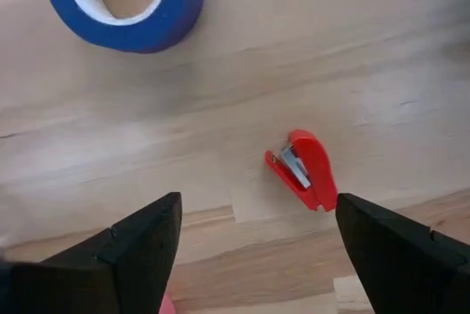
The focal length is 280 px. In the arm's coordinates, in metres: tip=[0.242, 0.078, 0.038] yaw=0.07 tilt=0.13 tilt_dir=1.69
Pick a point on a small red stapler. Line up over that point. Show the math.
Small red stapler: pixel (305, 170)
Going straight down, the gripper lands at: (252, 178)
Error right in the image ≈ 0.023 m
Error up in the image ≈ 0.009 m
Image right, in the arm's axes = (cos(yaw), sin(yaw)) = (cos(0.07), sin(0.07)) = (0.998, 0.070)
Image up, in the arm's axes = (-sin(yaw), cos(yaw)) = (-0.070, 0.998)
Move = error right * image right + error up * image up = 0.023 * (0.998, 0.070) + 0.009 * (-0.070, 0.998) = (0.022, 0.011) m
Goal = tip + move = (0.242, 0.078) + (0.022, 0.011) = (0.264, 0.089) m
Length of the move = sqrt(0.022^2 + 0.011^2) = 0.025 m
Already lined up (within 0.02 m)? 0.025 >= 0.02, so no
